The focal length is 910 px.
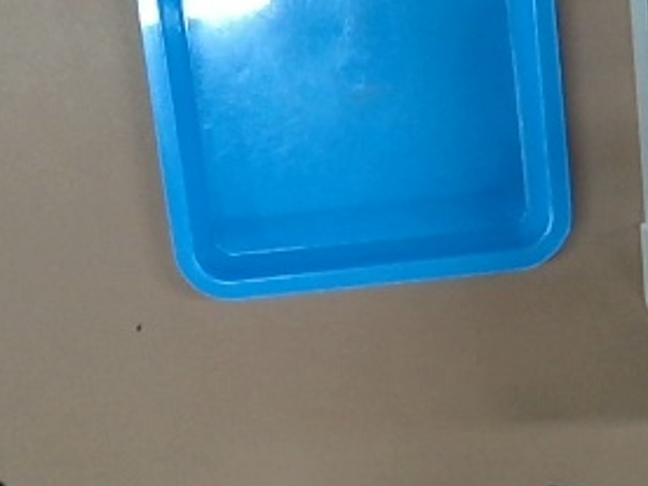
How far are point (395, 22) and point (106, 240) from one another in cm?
25.0

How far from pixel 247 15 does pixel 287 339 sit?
8.90 inches

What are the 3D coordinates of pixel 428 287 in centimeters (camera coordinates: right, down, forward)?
(7.3, 3.0, 63.7)

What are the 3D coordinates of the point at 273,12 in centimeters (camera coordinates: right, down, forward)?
(-3.4, -15.4, 60.3)

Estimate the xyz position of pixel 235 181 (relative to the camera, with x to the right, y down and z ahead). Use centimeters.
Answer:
(-6.1, -4.3, 62.9)

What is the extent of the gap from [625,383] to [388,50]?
28.7 centimetres

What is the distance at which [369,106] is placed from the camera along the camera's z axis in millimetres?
613

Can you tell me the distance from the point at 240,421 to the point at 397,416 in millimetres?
113

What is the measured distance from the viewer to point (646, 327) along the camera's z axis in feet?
2.086

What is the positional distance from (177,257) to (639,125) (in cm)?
32.3

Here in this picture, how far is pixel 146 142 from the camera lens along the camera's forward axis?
2.047 feet

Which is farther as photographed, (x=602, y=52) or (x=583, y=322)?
(x=583, y=322)

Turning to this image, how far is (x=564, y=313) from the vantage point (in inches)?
25.05

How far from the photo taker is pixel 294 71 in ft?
2.003

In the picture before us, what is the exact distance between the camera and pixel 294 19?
0.603m

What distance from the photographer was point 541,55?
0.578 metres

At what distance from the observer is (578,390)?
0.647m

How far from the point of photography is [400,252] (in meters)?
0.620

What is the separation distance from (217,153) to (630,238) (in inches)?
11.41
